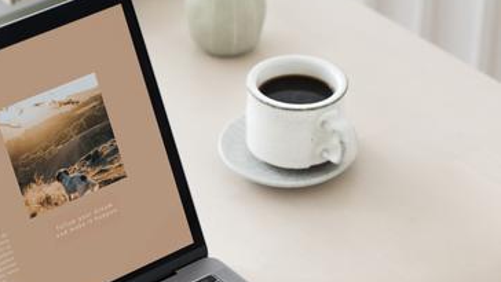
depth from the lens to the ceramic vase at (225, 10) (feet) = 5.8
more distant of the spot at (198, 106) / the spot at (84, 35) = spot at (198, 106)
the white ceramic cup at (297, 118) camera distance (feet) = 5.2
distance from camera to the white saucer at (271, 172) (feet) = 5.4
